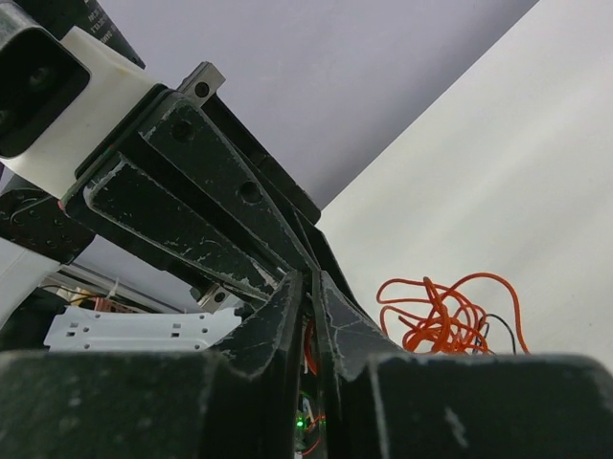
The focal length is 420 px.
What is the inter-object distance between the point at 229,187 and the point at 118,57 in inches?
2.30

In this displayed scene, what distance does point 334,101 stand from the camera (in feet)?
2.138

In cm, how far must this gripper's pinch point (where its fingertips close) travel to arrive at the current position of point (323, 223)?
54.3

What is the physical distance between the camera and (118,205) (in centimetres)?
14.4

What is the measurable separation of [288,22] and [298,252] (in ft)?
1.670

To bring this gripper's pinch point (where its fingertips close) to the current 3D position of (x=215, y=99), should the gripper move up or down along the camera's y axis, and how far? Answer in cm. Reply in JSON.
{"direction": "up", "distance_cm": 7.3}

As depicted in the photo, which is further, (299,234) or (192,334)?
(192,334)

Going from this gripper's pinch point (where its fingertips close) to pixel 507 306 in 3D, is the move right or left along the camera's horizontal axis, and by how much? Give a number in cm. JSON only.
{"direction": "right", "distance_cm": 19.9}

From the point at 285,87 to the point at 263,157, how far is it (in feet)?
1.537

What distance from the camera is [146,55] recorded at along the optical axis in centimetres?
55.0

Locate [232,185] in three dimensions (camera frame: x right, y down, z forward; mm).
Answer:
(-28, -17, 154)

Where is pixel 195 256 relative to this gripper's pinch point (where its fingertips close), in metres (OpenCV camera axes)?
(-0.040, -0.007, 0.004)

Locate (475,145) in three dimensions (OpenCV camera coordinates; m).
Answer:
(0.222, -0.110, 0.540)

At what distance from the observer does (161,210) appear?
14.9 centimetres

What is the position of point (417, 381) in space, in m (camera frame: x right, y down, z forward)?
(0.009, 0.012, 0.033)

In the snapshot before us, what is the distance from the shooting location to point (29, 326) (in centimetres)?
41.1

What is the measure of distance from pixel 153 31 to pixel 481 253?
0.491 metres

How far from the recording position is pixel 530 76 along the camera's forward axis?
21.01 inches

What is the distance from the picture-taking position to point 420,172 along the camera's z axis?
0.585m

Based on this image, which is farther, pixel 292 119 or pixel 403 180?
pixel 292 119

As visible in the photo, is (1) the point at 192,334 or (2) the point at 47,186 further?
(1) the point at 192,334

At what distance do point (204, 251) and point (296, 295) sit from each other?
0.176 feet

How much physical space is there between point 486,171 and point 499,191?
39 millimetres

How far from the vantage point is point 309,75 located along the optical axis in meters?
0.619

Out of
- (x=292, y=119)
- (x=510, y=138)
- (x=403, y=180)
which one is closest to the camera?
(x=510, y=138)

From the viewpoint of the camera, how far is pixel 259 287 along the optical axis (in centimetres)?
15.4

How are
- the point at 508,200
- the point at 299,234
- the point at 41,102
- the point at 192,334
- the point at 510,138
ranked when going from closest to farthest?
the point at 41,102 → the point at 299,234 → the point at 192,334 → the point at 508,200 → the point at 510,138
